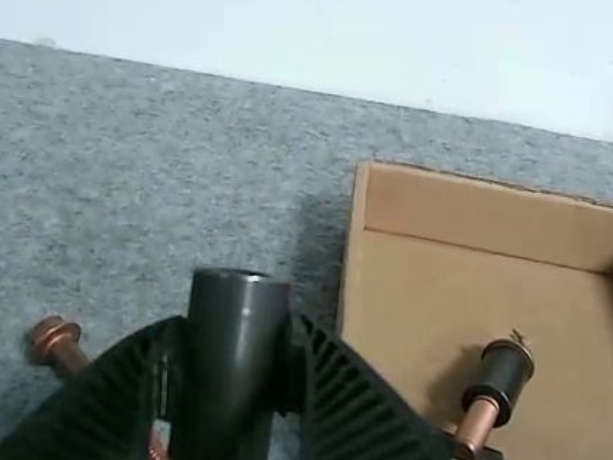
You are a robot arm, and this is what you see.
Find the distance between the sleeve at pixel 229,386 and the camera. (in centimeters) It's about 12.2 centimeters away.
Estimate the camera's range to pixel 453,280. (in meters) Somewhere near 0.318 meters.
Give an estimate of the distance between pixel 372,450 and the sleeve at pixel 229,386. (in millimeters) About 40 millimeters.
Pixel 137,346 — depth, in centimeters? Looks like 11.3 centimeters.
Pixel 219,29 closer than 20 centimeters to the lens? No.
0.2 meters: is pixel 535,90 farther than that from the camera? Yes.
